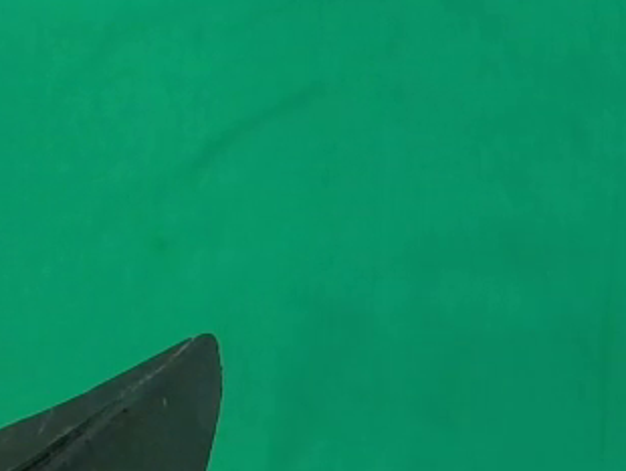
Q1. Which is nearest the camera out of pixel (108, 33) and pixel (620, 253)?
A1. pixel (620, 253)

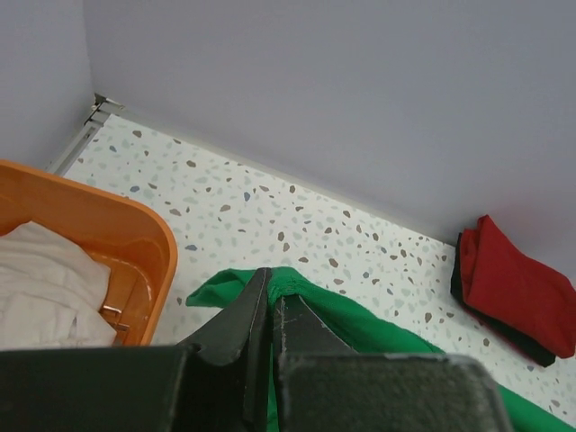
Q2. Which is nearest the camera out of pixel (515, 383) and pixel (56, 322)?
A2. pixel (56, 322)

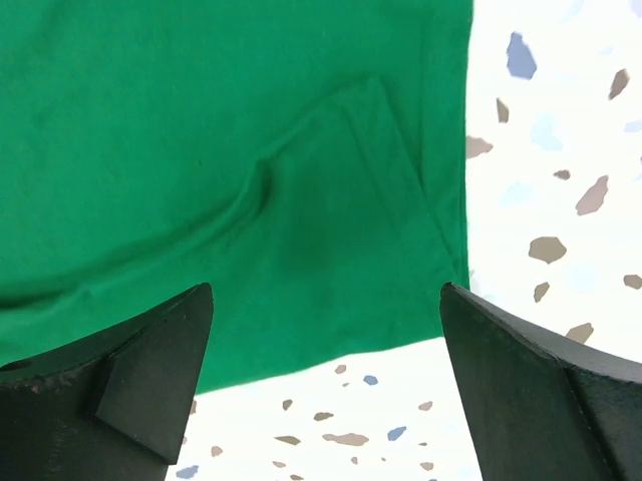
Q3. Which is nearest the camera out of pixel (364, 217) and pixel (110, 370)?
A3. pixel (110, 370)

